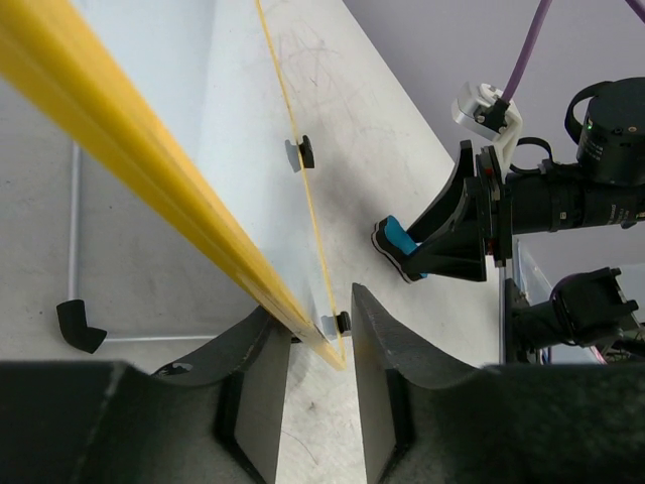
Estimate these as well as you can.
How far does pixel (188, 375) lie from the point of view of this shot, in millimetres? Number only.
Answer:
69
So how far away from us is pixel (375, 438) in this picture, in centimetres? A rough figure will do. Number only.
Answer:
8
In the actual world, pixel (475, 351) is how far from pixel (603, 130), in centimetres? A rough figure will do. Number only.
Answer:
28
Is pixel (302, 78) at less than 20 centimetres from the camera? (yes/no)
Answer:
no
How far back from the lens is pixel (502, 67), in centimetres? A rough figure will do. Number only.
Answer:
68
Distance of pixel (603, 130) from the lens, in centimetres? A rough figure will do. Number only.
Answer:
27
